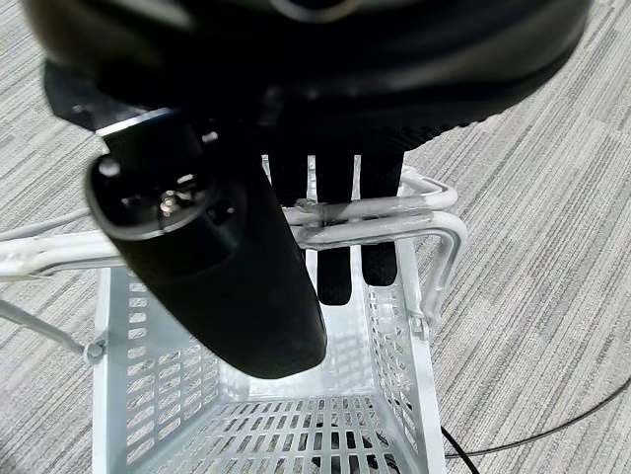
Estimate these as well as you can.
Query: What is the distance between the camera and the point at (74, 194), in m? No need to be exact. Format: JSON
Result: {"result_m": 0.84}
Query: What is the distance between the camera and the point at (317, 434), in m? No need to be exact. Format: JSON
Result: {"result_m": 0.34}
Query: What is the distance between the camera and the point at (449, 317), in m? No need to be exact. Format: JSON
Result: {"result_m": 0.60}
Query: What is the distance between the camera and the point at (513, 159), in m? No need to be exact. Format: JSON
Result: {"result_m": 0.74}
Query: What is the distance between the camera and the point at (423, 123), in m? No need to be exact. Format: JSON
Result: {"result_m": 0.06}
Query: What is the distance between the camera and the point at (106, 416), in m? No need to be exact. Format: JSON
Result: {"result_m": 0.22}
